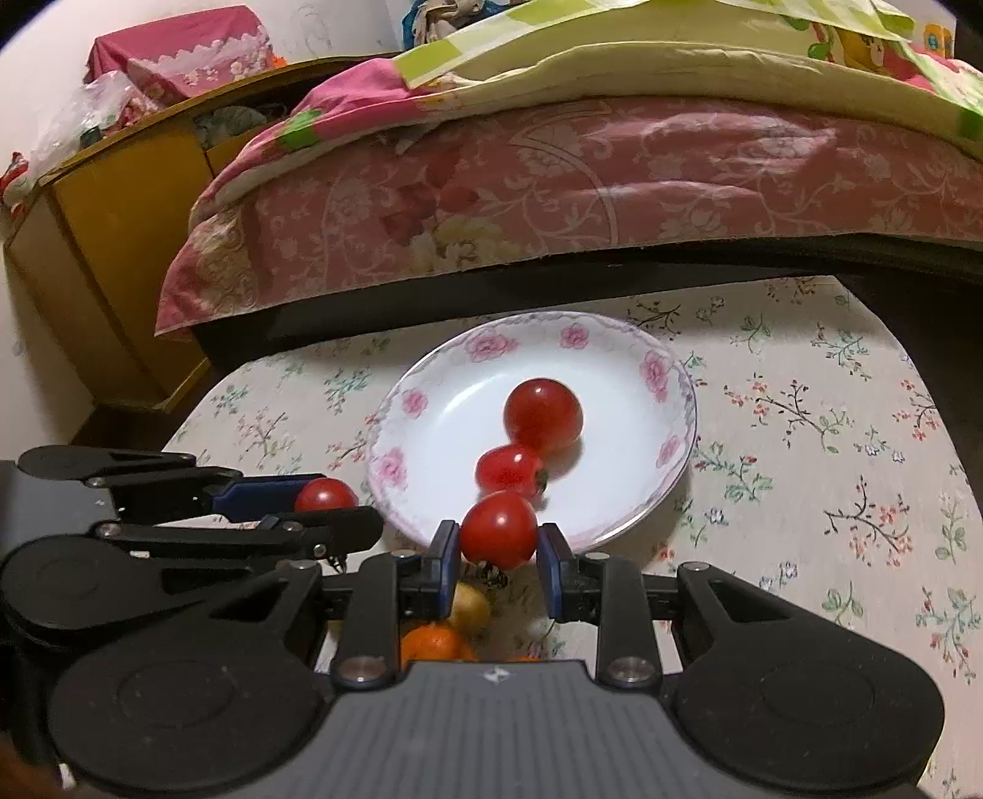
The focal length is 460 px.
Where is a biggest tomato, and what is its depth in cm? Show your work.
Position in the image: (499, 525)
Opposite edges: (497, 566), (499, 491)
Span in pixels = √((499 − 497)² + (566 − 491)²) = 75 px
Physical span ≈ 2.5 cm
Depth = focal length × physical span / span in pixels = 460 × 2.5 / 75 = 15.3 cm
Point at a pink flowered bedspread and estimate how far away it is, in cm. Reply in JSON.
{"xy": [507, 187], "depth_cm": 29.3}
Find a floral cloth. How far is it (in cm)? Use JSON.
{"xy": [824, 484], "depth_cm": 19.9}
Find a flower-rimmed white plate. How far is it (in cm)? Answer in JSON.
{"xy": [438, 417], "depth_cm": 29.2}
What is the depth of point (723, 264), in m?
0.28
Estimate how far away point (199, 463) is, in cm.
33.7
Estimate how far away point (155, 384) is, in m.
0.69
